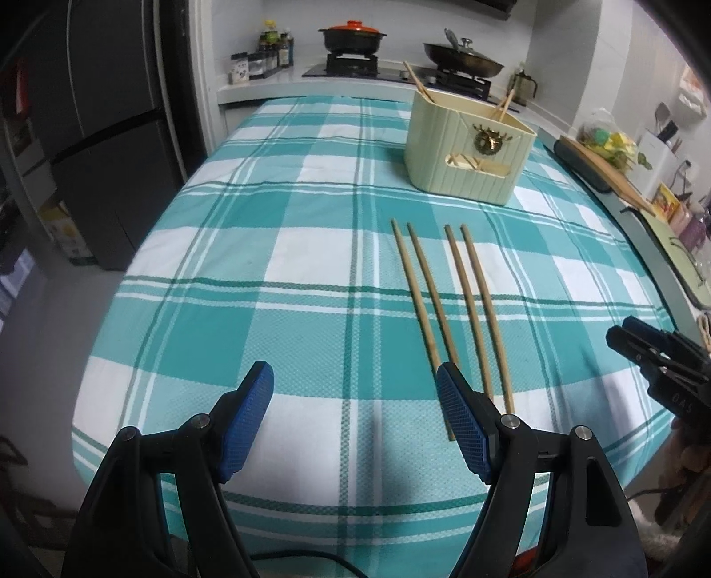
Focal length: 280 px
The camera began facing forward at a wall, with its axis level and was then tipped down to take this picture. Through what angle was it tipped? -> approx. 52°
